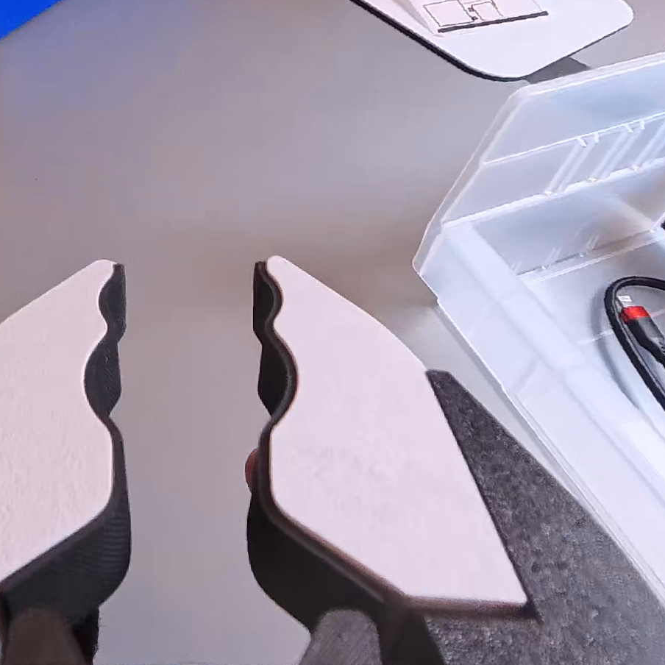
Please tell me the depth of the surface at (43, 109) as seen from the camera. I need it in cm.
Maybe 30.3 centimeters.
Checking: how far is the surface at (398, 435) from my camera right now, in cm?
Close to 8.7 centimeters.
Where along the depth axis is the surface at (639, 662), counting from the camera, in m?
Somewhere near 0.068 meters.
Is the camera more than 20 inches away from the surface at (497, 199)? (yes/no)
no
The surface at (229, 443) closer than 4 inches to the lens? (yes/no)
no
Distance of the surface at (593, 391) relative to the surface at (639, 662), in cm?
Close to 15.4 centimeters.
